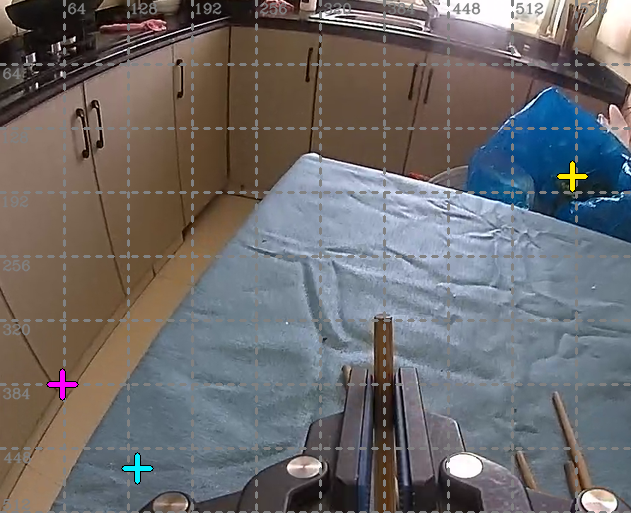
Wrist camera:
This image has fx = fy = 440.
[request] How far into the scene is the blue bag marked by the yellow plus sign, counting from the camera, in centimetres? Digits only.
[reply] 77.7
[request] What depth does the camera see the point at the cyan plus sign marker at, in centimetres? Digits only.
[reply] 26.1
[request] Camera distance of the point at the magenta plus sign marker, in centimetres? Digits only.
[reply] 102.7
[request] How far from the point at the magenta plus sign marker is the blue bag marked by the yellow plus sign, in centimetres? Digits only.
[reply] 136.8
